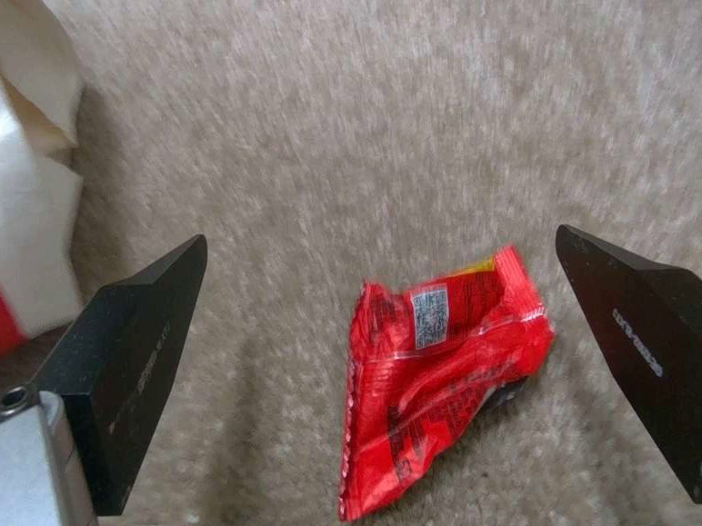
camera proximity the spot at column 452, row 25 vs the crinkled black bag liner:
Not in this picture.
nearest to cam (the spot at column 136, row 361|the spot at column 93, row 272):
The spot at column 136, row 361.
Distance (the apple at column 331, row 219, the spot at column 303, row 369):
No apple in this image.
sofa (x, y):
Sofa not found.
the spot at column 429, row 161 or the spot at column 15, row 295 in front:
The spot at column 15, row 295.
